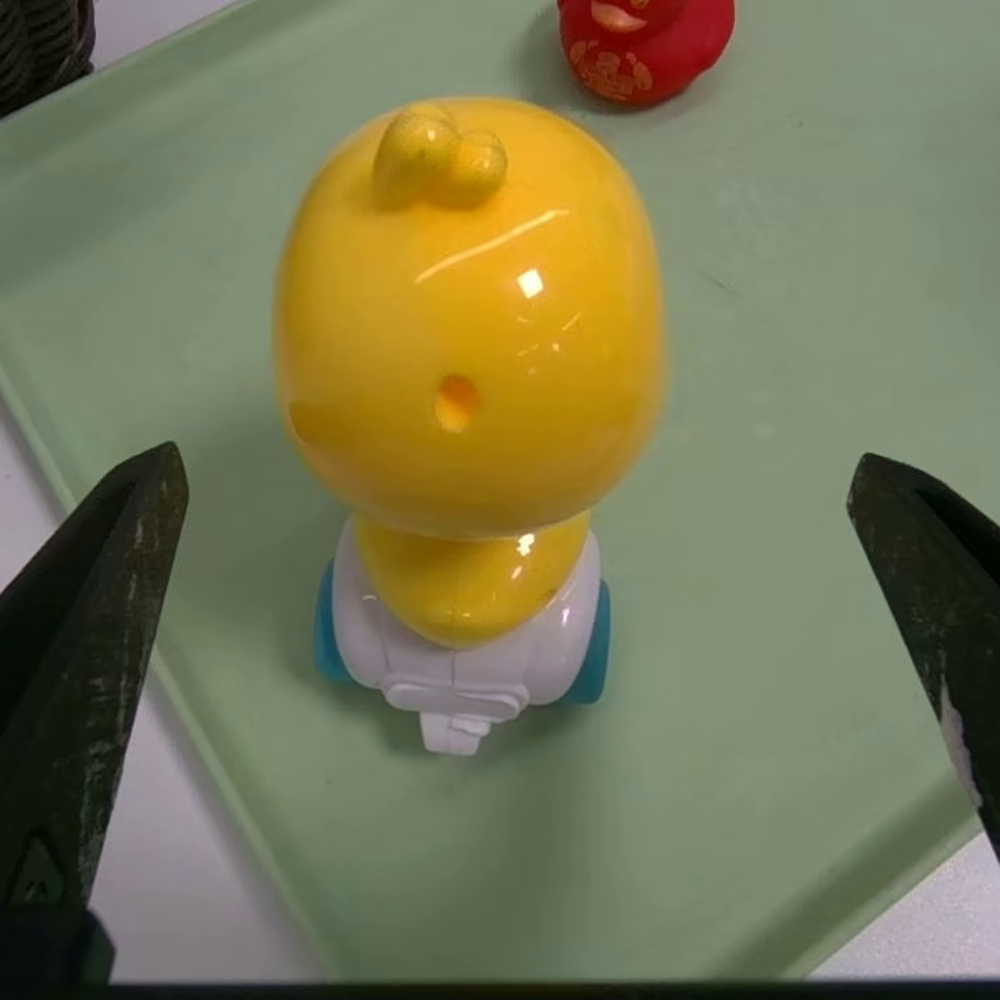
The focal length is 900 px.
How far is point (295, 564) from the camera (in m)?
0.198
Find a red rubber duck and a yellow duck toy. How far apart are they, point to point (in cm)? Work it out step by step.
Red rubber duck: at (642, 43), depth ≈ 22.0 cm
Yellow duck toy: at (468, 296), depth ≈ 8.7 cm
Gap across the image ≈ 10.5 cm
Depth gap = 22.0 − 8.7 = 13.3 cm
Total distance = √(gap across the image² + depth gap²) = √(10.5² + 13.3²) = 16.9 cm
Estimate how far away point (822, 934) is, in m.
0.164
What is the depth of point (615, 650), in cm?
18.9
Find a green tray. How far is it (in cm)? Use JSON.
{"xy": [993, 196], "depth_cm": 22.7}
